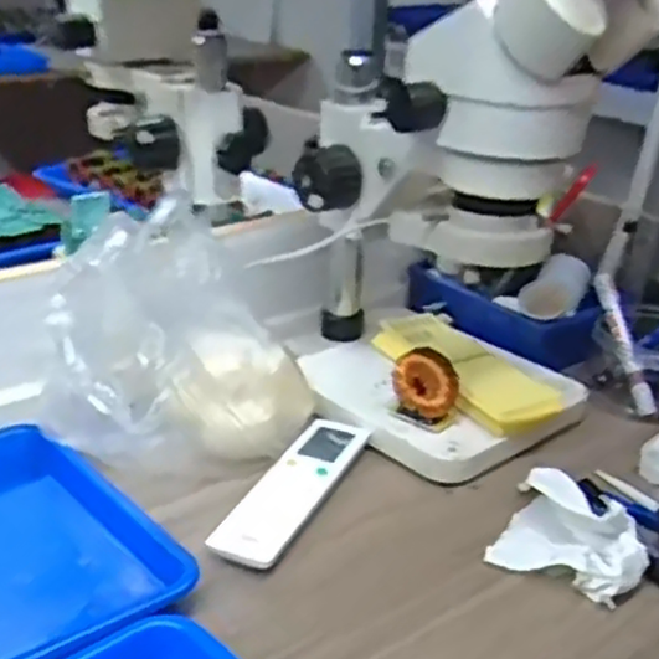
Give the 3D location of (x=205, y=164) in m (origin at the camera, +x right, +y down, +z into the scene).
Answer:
(-0.119, -0.148, 0.847)

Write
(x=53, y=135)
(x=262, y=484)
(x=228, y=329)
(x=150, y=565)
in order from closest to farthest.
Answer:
(x=150, y=565) < (x=262, y=484) < (x=228, y=329) < (x=53, y=135)

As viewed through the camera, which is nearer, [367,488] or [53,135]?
[367,488]

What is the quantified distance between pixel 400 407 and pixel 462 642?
0.745 feet

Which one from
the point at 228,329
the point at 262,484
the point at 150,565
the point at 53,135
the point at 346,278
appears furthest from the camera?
the point at 53,135

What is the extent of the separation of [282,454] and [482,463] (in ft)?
0.513

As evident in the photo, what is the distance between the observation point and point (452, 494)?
0.660 m

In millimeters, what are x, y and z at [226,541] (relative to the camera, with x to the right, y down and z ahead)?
(-70, 145, 557)

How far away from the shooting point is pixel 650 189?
2.770 ft

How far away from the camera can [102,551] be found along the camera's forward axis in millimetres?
563

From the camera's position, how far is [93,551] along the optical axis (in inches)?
22.22

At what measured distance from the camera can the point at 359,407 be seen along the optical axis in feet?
2.367

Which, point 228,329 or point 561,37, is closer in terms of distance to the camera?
point 561,37

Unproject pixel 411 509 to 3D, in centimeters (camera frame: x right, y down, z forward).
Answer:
(6.4, 14.2, 64.9)

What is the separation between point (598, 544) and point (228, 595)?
25.6cm

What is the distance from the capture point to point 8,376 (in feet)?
2.199

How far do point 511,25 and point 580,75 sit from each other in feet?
0.203

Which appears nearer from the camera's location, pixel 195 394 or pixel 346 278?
pixel 195 394

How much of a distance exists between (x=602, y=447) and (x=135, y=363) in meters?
0.406

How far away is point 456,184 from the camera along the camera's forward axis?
662 mm

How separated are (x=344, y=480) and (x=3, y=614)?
27.7 cm

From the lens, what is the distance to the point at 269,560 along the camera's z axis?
21.58 inches

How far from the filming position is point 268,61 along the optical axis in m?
2.516
